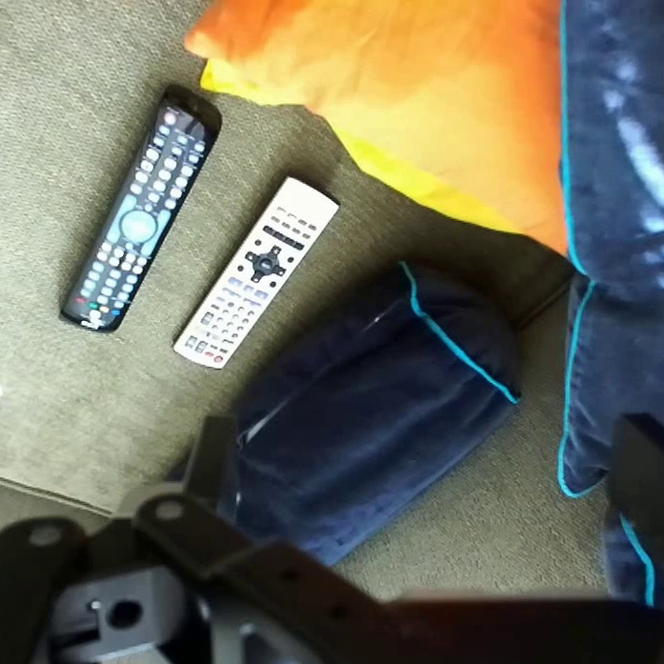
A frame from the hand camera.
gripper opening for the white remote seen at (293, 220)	0.049 meters.
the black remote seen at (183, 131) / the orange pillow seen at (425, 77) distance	0.209 meters.
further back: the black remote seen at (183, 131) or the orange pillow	The black remote.
